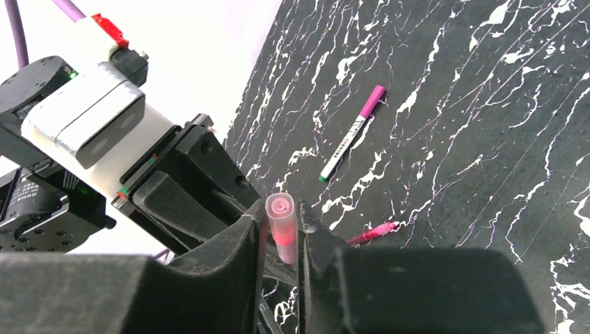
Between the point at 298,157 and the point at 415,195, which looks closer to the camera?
the point at 415,195

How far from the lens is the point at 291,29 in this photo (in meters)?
0.55

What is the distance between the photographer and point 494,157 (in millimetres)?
261

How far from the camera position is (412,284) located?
0.03 m

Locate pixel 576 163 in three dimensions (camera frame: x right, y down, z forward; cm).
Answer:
(20.7, -0.5, 22.0)

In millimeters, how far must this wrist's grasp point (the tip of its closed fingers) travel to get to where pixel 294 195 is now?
304

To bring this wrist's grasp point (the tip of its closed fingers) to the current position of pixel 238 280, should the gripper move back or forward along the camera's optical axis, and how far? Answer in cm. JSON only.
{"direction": "back", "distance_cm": 7.6}

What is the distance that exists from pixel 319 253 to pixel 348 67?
1.252 ft

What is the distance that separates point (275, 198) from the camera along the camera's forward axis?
132mm

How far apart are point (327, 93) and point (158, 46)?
34.4 centimetres

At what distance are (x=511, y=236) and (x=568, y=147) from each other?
0.259 feet

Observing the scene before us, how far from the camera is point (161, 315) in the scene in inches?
1.55

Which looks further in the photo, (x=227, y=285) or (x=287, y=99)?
(x=287, y=99)

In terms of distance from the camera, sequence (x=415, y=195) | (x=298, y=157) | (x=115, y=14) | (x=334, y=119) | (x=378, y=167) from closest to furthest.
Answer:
(x=415, y=195) → (x=378, y=167) → (x=334, y=119) → (x=298, y=157) → (x=115, y=14)

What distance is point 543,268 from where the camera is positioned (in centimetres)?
22.3

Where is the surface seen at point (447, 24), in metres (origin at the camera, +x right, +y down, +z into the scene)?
(0.161, -0.155, 0.318)

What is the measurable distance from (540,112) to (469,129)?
0.05 m

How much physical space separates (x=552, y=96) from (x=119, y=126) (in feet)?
1.01

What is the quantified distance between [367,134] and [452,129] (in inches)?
3.99

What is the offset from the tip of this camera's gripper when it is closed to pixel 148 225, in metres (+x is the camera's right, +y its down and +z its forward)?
(-0.085, 0.018, 0.041)

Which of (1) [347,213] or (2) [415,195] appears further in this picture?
(1) [347,213]

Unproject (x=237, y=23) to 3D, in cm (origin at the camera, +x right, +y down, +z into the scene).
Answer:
(-11.7, -29.7, 60.7)

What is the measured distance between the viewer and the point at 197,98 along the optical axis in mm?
637

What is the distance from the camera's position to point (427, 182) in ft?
0.99

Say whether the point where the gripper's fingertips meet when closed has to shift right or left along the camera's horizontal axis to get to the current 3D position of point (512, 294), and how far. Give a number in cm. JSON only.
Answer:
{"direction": "right", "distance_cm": 3.1}

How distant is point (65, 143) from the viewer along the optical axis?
0.12m

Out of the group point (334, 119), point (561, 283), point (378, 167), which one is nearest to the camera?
point (561, 283)
